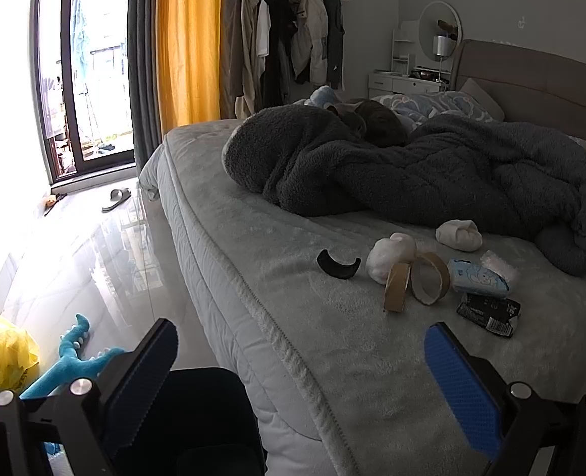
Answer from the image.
> Quick one: the spot at <480, 141> nearer the lens than the spot at <420, 40>?
Yes.
> Say the depth of the spot at <57, 243>. Round it.
1.2 m.
> What's the camera's distance to the spot at <271, 84>? Round it.
1.8 m.
